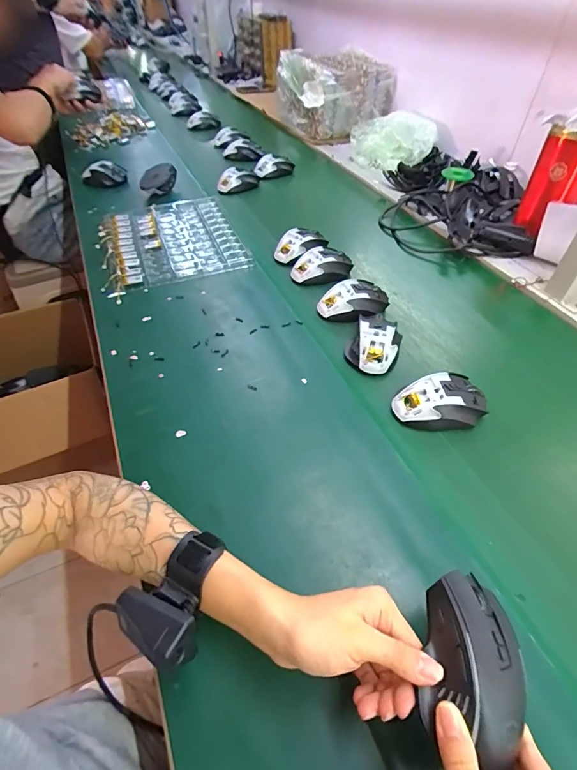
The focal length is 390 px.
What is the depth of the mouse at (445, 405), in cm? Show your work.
Opposite edges: (390, 407), (487, 401)
Actual span ≈ 12.2 cm
Apparent span = √((487 − 390)² + (407 − 401)²) = 97 px
Distance = focal length × actual span ÷ apparent span = 390 × 12.2 ÷ 97 = 49.1 cm
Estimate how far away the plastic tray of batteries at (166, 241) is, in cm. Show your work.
Opposite edges: (102, 290), (252, 258)
Actual span ≈ 31.1 cm
Apparent span = √((252 − 102)² + (290 − 258)²) = 153 px
Distance = focal length × actual span ÷ apparent span = 390 × 31.1 ÷ 153 = 79.3 cm
